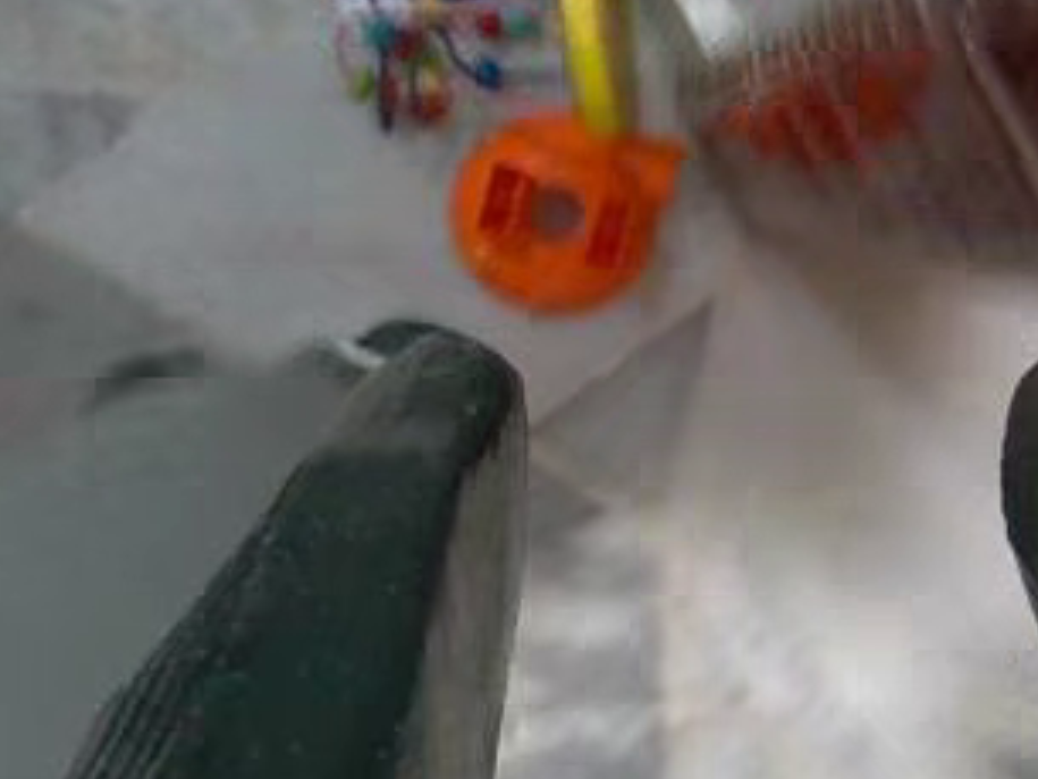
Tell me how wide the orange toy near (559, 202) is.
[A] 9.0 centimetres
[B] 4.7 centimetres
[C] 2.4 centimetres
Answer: A
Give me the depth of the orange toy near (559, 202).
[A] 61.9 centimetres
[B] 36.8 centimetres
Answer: A
